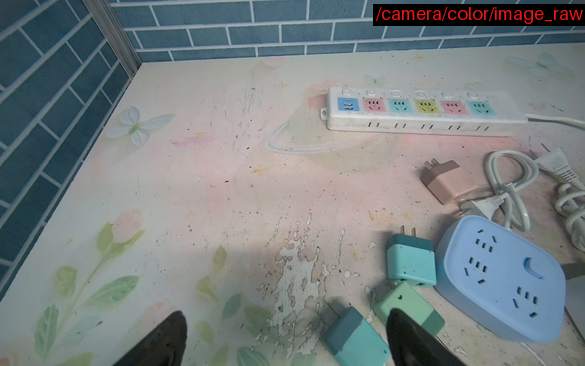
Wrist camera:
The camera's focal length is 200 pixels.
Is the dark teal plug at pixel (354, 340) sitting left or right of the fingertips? Right.
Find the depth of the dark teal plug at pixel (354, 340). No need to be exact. About 7 inches.
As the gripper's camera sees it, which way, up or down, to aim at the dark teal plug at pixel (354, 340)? Down.
